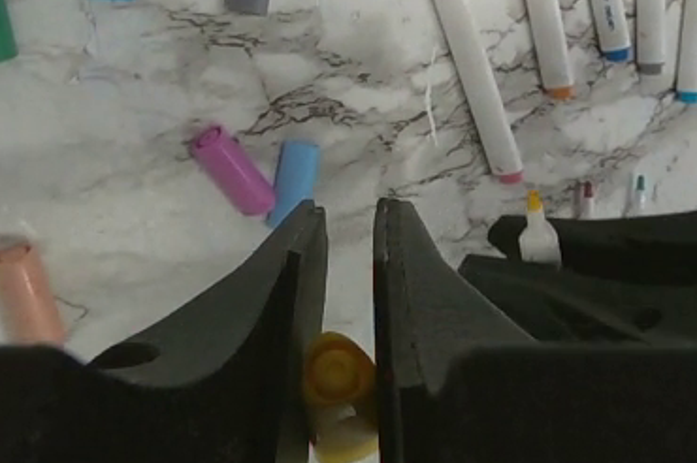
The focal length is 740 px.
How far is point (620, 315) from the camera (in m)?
0.211
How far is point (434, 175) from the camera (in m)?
0.294
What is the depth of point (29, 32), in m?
0.190
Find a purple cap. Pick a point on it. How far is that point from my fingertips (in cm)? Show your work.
Where the fingertips would meet: pixel (351, 216), depth: about 14.9 cm
Purple cap: pixel (219, 151), depth: about 22.2 cm
Ahead = object depth - fingertip depth = 22.2 - 14.9 = 7.3 cm
Right of the fingertips: about -4.3 cm
Down from the fingertips: about -1.0 cm
Straight-line distance = sqrt(ahead^2 + right^2 + down^2) = sqrt(7.3^2 + (-4.3)^2 + (-1.0)^2) = 8.5 cm
